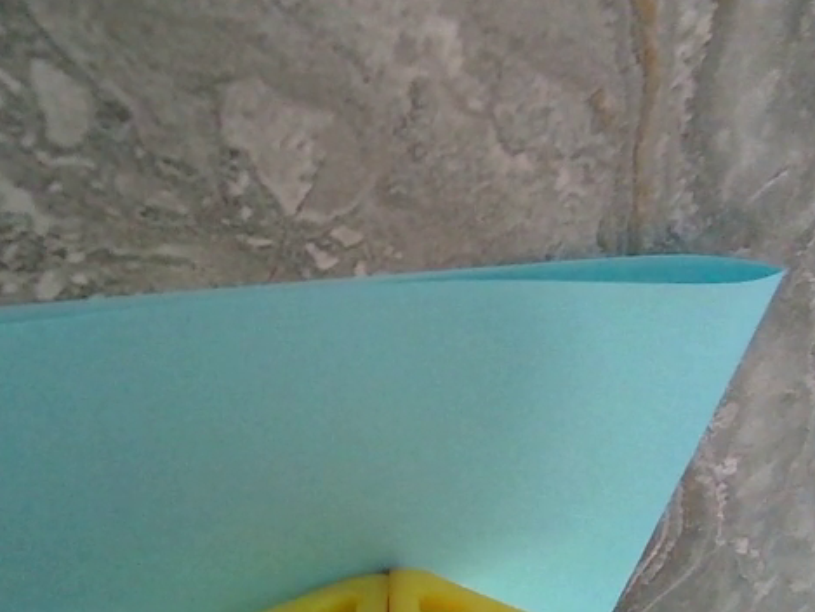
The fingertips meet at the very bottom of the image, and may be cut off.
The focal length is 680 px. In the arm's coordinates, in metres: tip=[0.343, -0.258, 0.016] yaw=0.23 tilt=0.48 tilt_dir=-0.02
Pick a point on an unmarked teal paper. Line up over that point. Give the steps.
Unmarked teal paper: pixel (99, 480)
Spot straight below the gripper: (380, 605)
Gap right in the picture ~ -0.029 m
Gap up in the picture ~ 0.037 m
Picture right, in the arm's axes = (cos(yaw), sin(yaw)) = (cos(0.23), sin(0.23)) = (0.974, 0.228)
Picture up, in the arm's axes = (-sin(yaw), cos(yaw)) = (-0.228, 0.974)
Move = gap right * picture right + gap up * picture up = -0.029 * (0.974, 0.228) + 0.037 * (-0.228, 0.974) = (-0.037, 0.029) m
New position = tip + move = (0.343, -0.258) + (-0.037, 0.029) = (0.306, -0.229) m
Length of the move = sqrt((-0.037)**2 + 0.029**2) = 0.047 m
Lined up before the move (within 0.02 m)? 0.047 >= 0.02, so no
